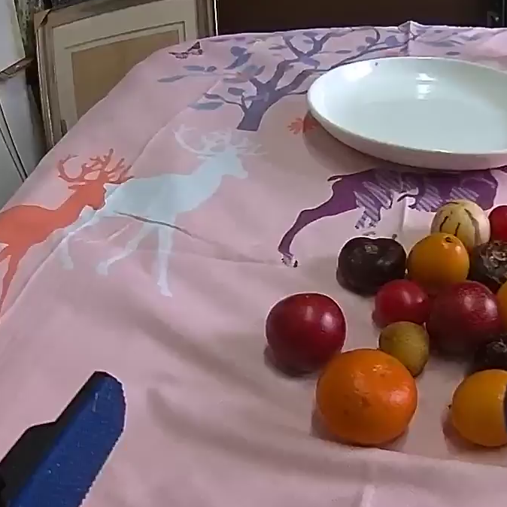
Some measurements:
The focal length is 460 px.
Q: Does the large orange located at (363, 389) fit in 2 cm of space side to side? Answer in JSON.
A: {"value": false}
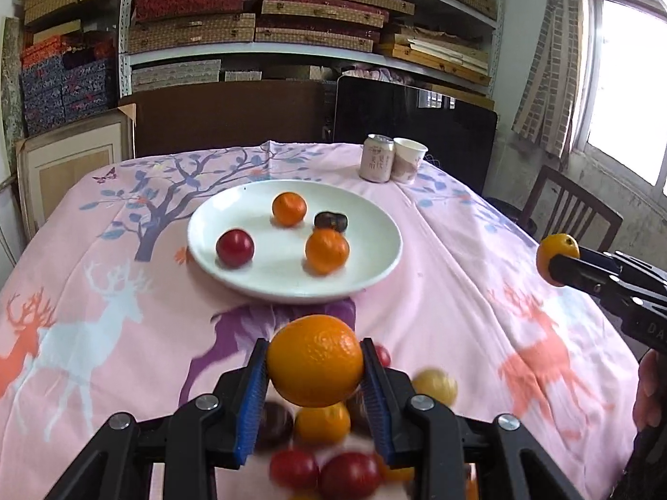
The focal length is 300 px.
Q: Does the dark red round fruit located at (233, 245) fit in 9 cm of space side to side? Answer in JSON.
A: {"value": true}
